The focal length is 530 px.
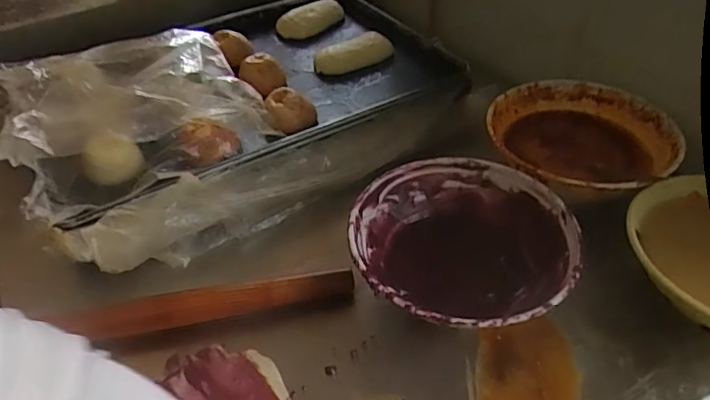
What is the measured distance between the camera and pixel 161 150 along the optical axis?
687 mm

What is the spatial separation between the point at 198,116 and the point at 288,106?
12.0cm

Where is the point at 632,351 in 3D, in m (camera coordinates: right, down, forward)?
(0.259, 0.142, 0.496)

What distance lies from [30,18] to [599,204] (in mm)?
905

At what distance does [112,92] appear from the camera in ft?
2.144

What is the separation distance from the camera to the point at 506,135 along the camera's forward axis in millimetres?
711

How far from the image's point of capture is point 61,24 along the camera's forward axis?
33.92 inches

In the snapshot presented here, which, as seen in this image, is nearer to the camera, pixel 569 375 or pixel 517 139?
pixel 569 375

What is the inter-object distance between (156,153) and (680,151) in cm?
63.0

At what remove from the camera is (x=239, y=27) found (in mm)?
887

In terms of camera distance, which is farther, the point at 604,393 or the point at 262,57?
the point at 262,57

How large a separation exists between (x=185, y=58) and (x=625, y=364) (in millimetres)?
616

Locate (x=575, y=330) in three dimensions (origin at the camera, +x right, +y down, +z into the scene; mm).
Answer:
(216, 128, 521)

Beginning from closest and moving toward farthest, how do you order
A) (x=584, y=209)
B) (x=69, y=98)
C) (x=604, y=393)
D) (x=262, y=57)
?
(x=604, y=393) < (x=584, y=209) < (x=69, y=98) < (x=262, y=57)

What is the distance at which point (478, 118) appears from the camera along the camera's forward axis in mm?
749

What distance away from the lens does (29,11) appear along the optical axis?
2.890 ft

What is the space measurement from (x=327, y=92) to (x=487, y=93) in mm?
231

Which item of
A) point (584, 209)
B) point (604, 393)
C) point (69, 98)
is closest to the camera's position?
point (604, 393)

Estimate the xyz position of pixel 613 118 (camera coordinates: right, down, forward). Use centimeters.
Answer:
(34.0, -10.7, 69.9)

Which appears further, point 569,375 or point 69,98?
point 69,98

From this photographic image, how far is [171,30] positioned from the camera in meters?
0.786

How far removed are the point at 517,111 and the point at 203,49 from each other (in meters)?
0.438

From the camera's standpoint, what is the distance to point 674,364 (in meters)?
0.472
